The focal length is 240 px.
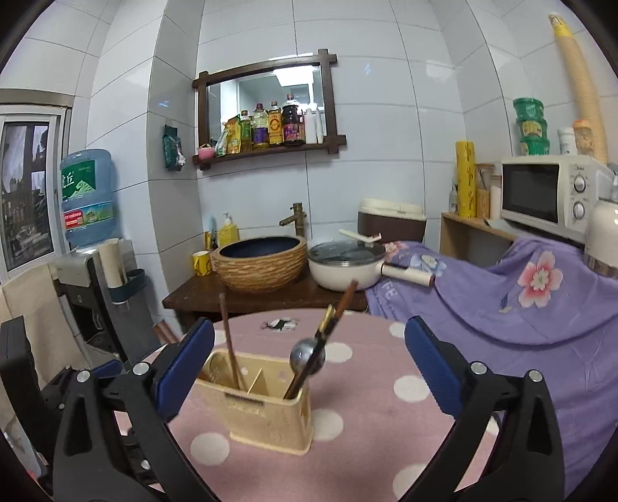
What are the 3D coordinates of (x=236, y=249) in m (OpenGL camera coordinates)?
(-0.324, -0.003, -1.043)

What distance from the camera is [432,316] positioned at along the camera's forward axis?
63.8 centimetres

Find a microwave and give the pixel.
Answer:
(549,193)

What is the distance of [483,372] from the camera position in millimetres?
58

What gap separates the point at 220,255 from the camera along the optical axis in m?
0.868

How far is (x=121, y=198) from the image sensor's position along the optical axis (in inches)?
30.78

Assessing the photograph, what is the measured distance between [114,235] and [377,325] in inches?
42.50

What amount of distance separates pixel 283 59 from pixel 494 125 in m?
1.067

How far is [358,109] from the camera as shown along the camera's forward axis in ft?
3.307

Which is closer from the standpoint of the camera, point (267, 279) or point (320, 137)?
point (267, 279)

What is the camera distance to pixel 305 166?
3.621 ft

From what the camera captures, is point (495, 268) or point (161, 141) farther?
point (161, 141)

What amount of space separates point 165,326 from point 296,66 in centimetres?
125.4

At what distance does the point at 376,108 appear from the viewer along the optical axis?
0.999m

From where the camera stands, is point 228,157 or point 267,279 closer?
point 267,279

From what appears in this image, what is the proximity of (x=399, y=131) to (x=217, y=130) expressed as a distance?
95.2 centimetres

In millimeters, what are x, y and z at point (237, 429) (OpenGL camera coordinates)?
(-107, -272, -269)

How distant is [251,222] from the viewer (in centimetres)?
118.9
